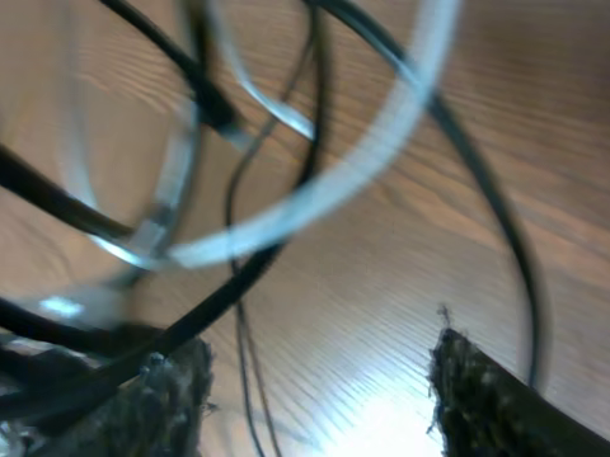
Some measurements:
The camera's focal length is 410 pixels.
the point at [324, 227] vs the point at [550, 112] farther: The point at [324, 227]
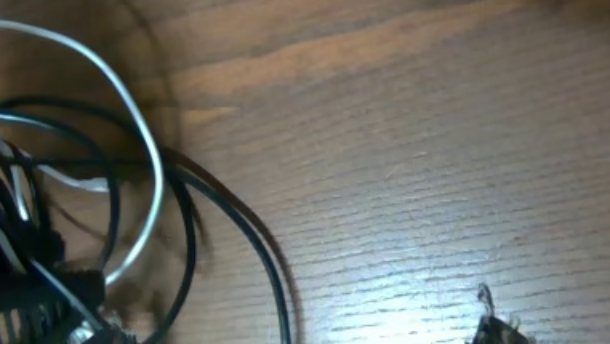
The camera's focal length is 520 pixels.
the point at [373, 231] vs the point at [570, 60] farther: The point at [373, 231]
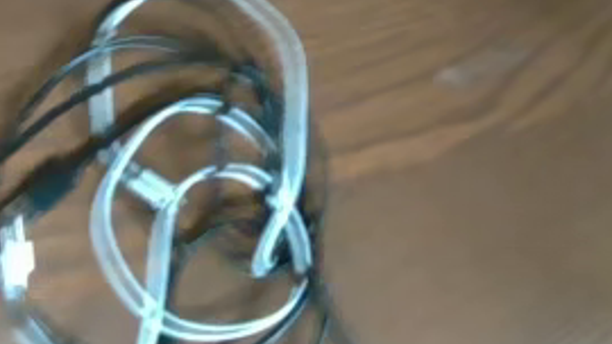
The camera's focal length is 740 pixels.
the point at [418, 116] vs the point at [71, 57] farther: The point at [418, 116]
